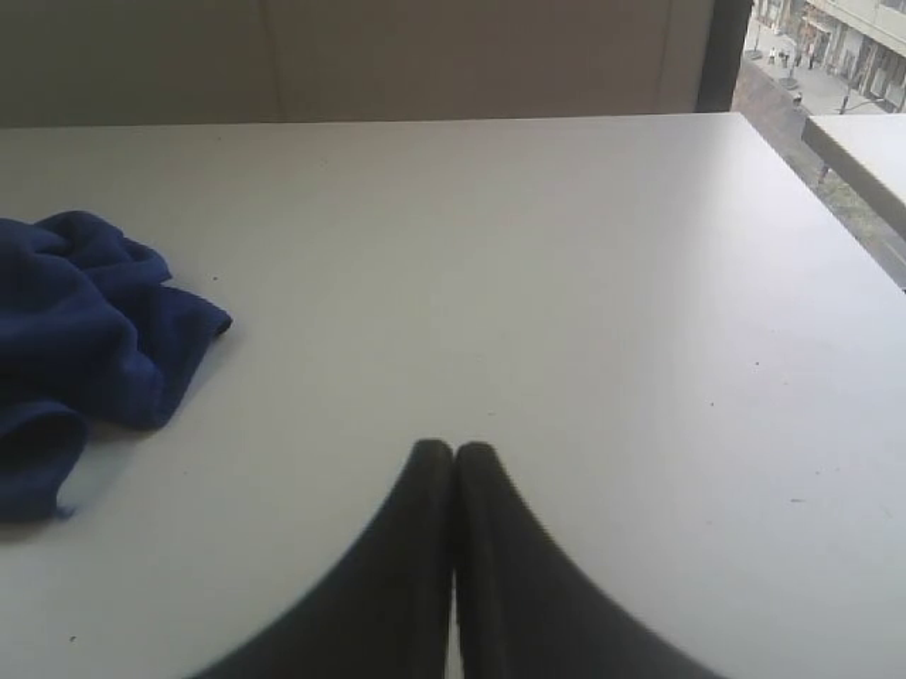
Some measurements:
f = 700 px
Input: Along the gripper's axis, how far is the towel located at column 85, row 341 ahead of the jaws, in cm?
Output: 22.9
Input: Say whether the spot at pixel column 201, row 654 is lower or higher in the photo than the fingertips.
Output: lower
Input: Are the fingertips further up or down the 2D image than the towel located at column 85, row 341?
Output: down
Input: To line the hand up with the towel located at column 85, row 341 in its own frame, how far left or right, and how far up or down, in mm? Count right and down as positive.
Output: -182, 68
